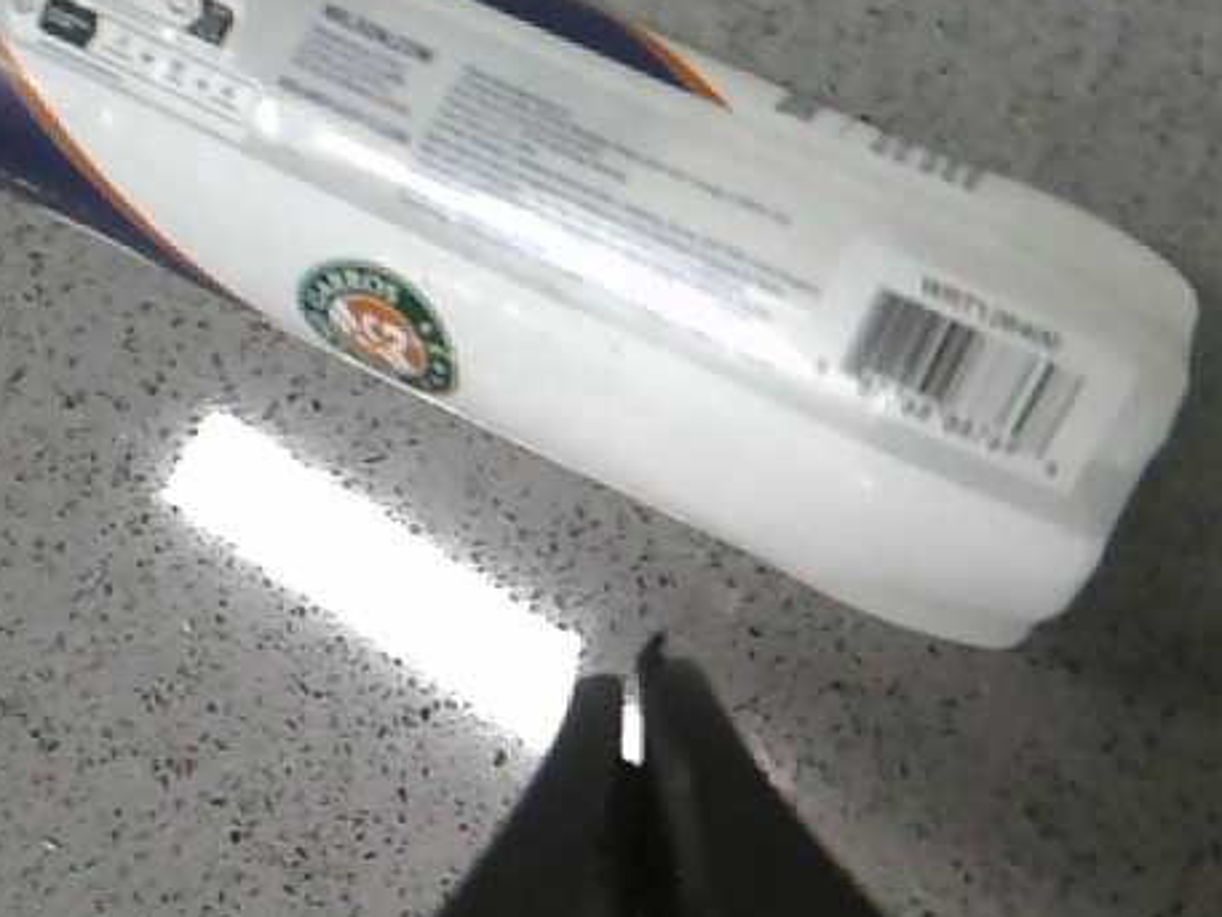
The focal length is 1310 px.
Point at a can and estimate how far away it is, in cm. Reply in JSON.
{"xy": [843, 346], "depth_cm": 18.7}
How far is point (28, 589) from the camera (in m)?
0.276
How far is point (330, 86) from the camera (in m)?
0.200
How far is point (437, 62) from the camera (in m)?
0.199
